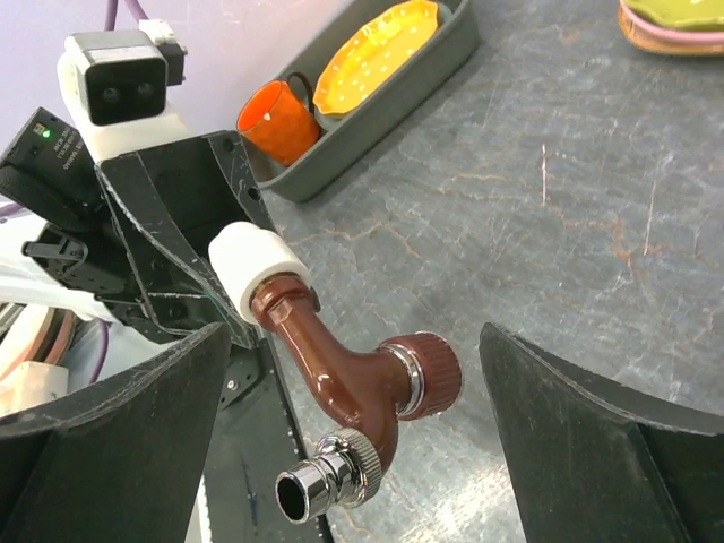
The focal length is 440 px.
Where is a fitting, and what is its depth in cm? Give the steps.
Location: (343, 474)
Edge pixels: (277, 503), (376, 454)
Size in pixels = √((376 − 277)² + (503 − 454)²) = 110 px
True size ≈ 3.2 cm
Depth = focal length × true size ÷ size in pixels = 440 × 3.2 ÷ 110 = 12.8 cm
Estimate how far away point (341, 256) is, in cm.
48.4
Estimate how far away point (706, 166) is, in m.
0.300
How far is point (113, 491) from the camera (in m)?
0.080
